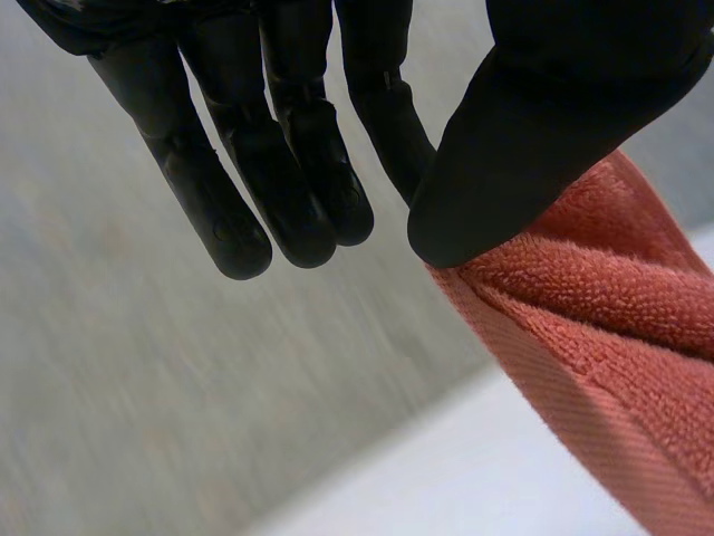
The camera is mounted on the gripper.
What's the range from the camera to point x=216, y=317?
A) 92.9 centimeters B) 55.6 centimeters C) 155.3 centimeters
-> B) 55.6 centimeters
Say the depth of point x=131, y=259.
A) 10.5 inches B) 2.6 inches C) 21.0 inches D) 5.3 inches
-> C) 21.0 inches
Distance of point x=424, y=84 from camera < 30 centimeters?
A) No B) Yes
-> A) No
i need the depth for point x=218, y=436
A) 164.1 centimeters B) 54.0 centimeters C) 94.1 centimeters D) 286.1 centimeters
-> B) 54.0 centimeters
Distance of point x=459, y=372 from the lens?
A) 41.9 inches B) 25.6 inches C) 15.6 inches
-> B) 25.6 inches
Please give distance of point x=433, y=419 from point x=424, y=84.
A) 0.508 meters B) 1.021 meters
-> A) 0.508 meters
